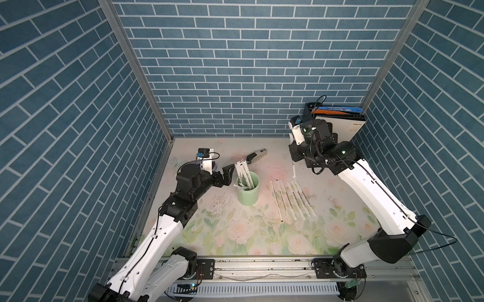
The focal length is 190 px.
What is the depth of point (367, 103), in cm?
104.3
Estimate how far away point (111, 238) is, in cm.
75.0
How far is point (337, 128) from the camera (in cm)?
94.5
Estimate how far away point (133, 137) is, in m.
0.890
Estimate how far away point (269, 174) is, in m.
1.059
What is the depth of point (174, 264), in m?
0.596
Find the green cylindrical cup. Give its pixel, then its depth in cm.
(249, 197), 87.4 cm
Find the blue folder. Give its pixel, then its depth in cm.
(347, 109), 96.9 cm
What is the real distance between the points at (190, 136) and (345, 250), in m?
1.075
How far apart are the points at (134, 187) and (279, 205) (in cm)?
71.8
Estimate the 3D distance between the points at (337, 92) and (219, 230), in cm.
95.1
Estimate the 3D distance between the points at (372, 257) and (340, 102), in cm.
82.2
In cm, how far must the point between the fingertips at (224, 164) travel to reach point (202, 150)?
14.6
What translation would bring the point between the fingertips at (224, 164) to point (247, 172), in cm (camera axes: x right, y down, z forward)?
9.1, 4.3, 12.8
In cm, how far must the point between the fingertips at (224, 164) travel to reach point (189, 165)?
19.4
